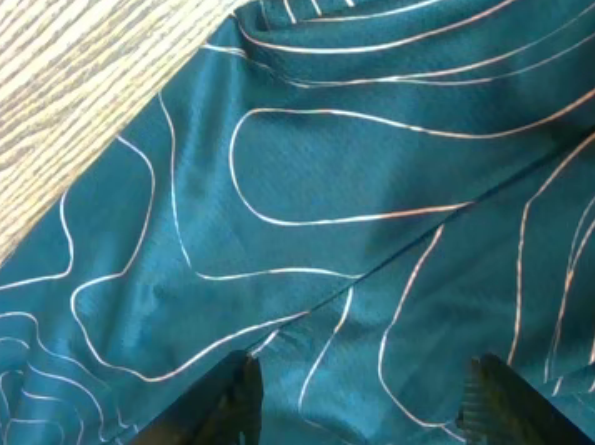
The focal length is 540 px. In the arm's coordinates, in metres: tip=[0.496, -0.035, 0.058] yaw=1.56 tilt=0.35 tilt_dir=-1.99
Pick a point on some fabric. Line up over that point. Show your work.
Fabric: pixel (522, 149)
Where the gripper would land: (431, 249)
Error right in the picture ≈ 0.022 m
Error up in the picture ≈ 0.030 m
Picture right, in the arm's axes = (cos(yaw), sin(yaw)) = (cos(1.56), sin(1.56)) = (0.011, 1.000)
Picture up, in the arm's axes = (-sin(yaw), cos(yaw)) = (-1.000, 0.011)
Move = error right × picture right + error up × picture up = 0.022 × (0.011, 1.000) + 0.030 × (-1.000, 0.011) = (-0.030, 0.022) m
New position = tip + move = (0.496, -0.035) + (-0.030, 0.022) = (0.466, -0.013) m
Length of the move = √((-0.030)² + 0.022²) = 0.037 m
Lined up before the move (within 0.02 m)? 0.037 ≥ 0.02, so no
